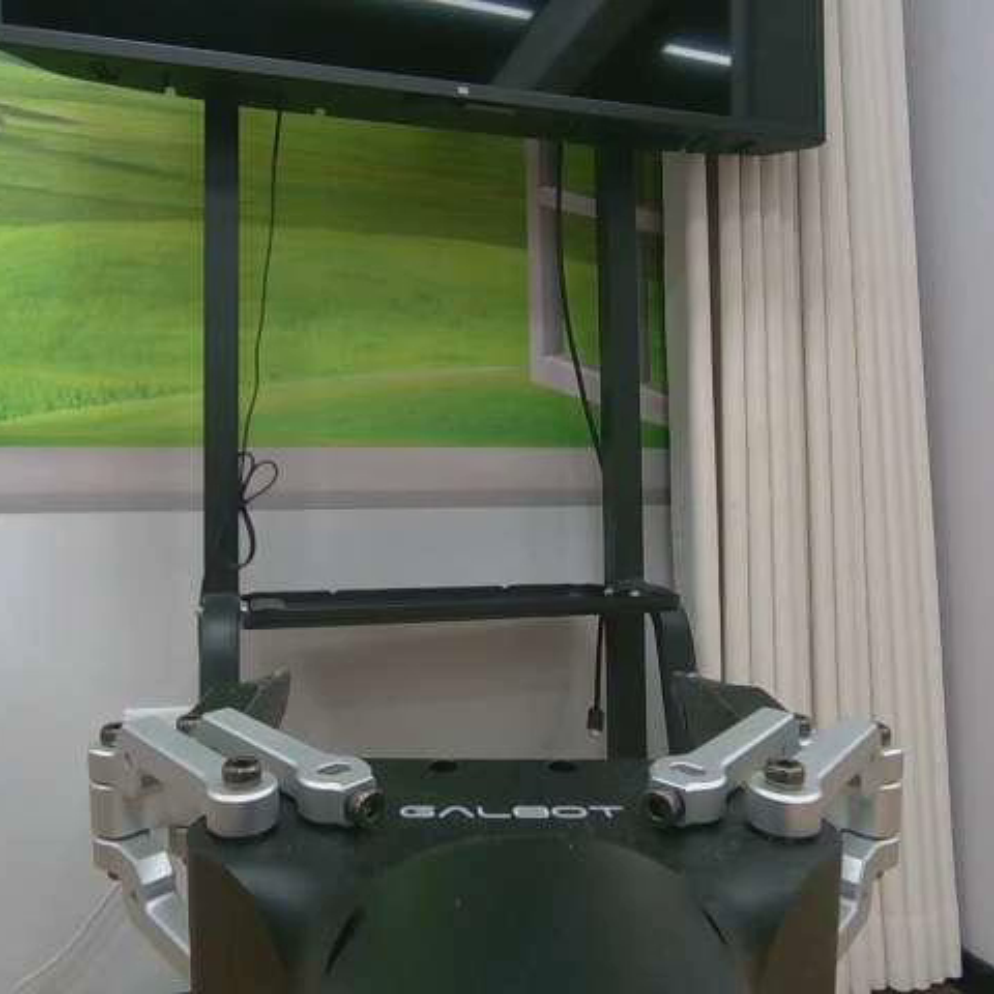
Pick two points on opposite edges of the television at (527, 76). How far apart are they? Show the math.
True size ≈ 89.5 cm
Edges: (73, 76), (821, 76)
Apparent size = 821 - 73 = 748 px
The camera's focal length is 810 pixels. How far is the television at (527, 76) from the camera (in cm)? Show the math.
Depth = focal length * true size / apparent size = 810 * 89.5 / 748 = 96.9 cm
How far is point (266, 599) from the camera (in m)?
0.93
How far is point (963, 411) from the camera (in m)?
1.11
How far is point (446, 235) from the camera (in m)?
1.15
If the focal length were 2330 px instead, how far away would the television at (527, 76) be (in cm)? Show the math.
Depth = focal length * true size / apparent size = 2330 * 89.5 / 748 = 278.8 cm
